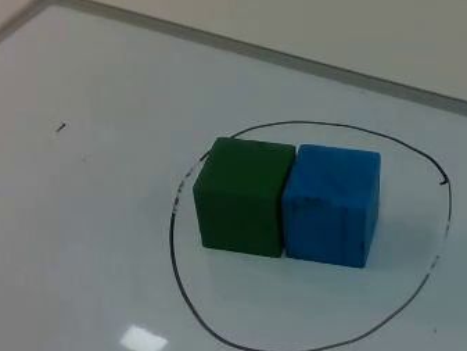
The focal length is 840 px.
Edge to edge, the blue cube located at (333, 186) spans 0.056 m.
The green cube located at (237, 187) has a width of 0.050 m.
